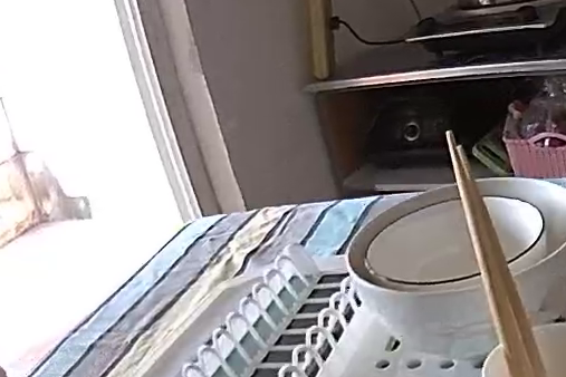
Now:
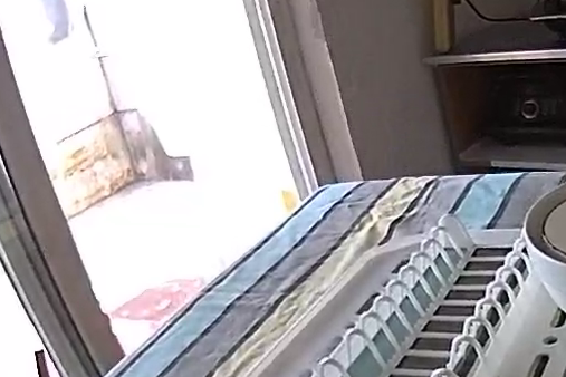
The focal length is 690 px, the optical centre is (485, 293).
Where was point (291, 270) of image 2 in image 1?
[149, 308]
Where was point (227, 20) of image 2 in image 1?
[108, 58]
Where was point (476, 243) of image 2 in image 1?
[321, 271]
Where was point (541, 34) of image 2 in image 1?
[419, 54]
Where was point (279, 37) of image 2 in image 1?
[158, 73]
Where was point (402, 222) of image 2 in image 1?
[257, 254]
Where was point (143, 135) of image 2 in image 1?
[45, 176]
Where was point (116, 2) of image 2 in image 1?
[13, 42]
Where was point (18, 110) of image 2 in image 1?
out of view
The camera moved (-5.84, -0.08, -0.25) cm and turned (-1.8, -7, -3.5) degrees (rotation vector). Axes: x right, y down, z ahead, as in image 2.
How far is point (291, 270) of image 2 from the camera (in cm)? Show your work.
In image 1: (149, 308)
Lens distortion: too large to triangulate
Depth by eye ≈ 64.4 cm
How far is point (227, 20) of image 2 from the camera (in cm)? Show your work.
In image 1: (108, 58)
Lens distortion: too large to triangulate
Depth by eye ≈ 131.0 cm
